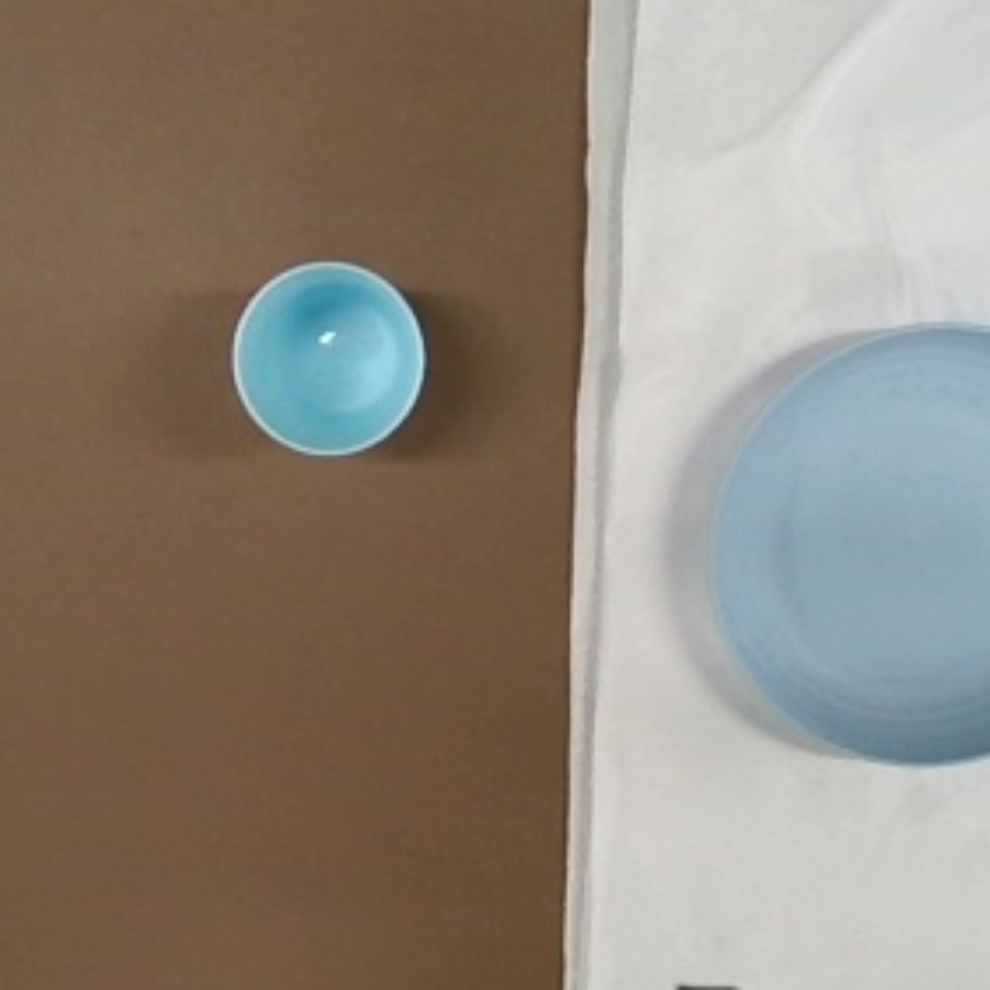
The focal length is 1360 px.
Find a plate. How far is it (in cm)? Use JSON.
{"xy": [932, 529], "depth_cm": 61.0}
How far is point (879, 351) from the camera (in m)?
0.601
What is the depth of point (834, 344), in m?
0.606
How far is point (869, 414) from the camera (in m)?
0.604
